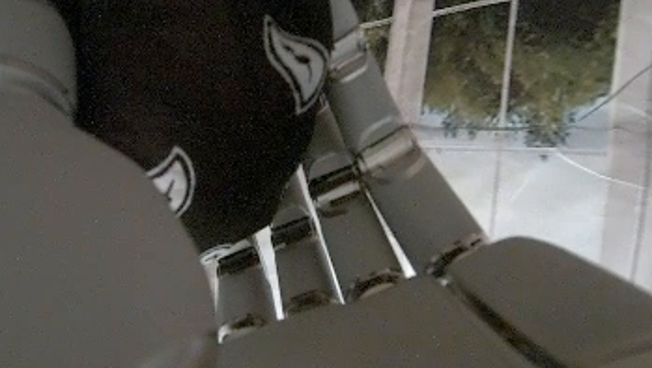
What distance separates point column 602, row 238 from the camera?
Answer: 0.389 metres
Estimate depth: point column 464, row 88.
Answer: 0.434 metres
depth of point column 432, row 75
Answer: 0.450 metres
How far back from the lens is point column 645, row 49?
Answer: 0.382 metres
